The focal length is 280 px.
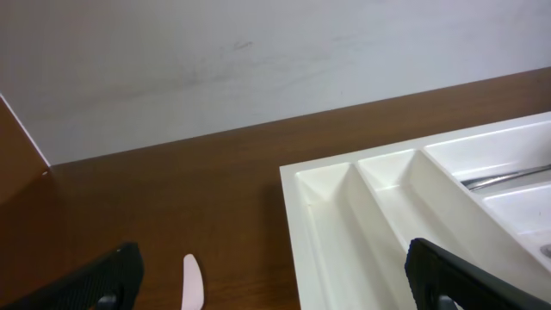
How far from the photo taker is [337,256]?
11.36 inches

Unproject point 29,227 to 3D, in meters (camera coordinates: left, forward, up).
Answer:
(0.400, 0.448, -0.117)

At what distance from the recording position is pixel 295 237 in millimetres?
256

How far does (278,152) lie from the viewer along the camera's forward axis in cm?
49.7

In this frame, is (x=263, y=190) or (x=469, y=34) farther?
(x=469, y=34)

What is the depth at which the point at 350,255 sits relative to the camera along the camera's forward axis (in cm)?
28.5

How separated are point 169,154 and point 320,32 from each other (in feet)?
1.281

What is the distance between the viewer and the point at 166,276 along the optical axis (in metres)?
0.309

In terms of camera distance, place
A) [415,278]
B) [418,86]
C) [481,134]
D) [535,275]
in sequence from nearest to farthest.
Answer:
[415,278] < [535,275] < [481,134] < [418,86]

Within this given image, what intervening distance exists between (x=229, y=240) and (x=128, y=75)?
422 millimetres

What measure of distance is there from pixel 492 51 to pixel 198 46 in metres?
0.589

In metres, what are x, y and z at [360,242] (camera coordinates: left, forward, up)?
(-0.089, 0.297, -0.092)

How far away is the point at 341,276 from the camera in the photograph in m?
0.268

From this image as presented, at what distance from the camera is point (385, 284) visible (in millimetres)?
251

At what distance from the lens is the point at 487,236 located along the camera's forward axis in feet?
0.781

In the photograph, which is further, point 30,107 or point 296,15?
point 30,107

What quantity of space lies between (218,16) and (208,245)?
1.346 feet

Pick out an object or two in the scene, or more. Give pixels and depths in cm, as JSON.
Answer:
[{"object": "white plastic knife", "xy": [194, 280], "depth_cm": 29.6}]
